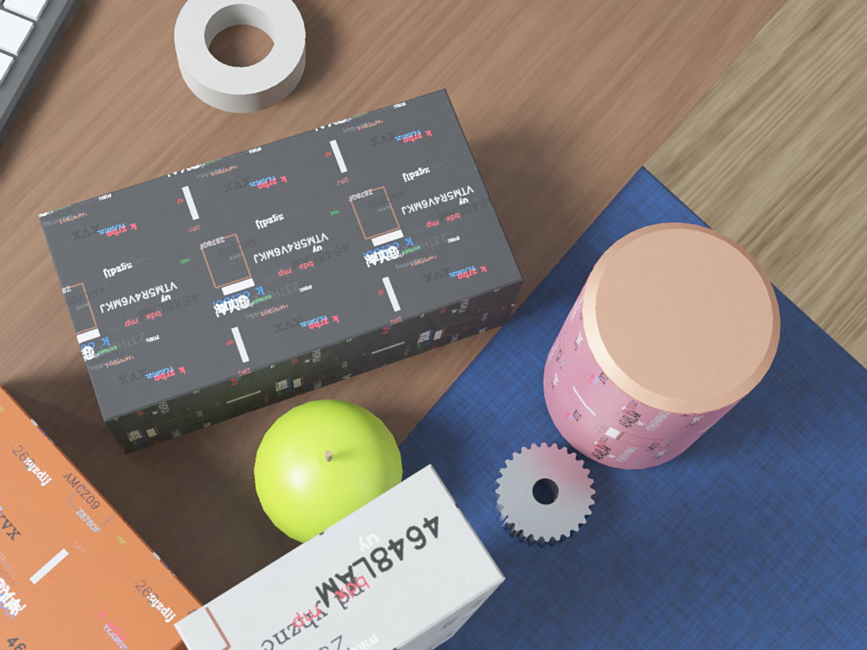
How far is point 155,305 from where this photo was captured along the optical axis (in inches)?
22.24

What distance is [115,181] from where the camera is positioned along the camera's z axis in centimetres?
64.5

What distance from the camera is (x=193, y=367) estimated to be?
55.9 cm

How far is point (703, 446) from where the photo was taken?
0.629 metres

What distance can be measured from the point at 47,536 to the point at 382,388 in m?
0.165

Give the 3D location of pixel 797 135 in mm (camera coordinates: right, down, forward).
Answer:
(368, -191, 1460)

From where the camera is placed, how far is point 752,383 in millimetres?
526

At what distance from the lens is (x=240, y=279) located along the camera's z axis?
0.571 metres

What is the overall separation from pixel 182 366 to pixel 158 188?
0.075m

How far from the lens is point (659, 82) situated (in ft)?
2.224

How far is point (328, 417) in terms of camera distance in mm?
568

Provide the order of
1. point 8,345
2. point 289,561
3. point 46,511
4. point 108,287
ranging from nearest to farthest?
point 289,561, point 46,511, point 108,287, point 8,345

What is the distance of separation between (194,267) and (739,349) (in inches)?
8.39

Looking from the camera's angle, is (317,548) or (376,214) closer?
(317,548)

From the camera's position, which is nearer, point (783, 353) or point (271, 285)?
point (271, 285)

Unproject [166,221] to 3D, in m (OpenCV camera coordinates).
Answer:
(-0.106, -0.041, 0.576)

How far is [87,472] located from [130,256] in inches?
3.91
